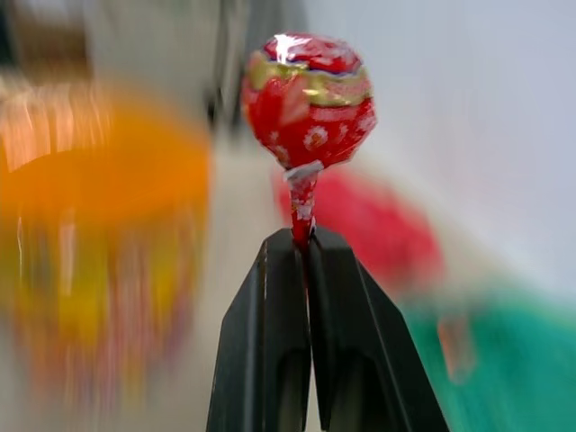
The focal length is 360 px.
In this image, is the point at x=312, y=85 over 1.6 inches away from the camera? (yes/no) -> Yes
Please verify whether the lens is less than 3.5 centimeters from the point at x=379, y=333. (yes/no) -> No
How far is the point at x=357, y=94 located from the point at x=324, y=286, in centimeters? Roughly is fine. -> They're about 4 centimeters apart.
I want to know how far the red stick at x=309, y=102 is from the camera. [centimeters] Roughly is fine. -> It's about 7 centimeters away.
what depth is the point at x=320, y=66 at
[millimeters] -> Looks like 77 millimeters.
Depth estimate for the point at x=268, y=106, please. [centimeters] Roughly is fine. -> Looks like 7 centimeters.
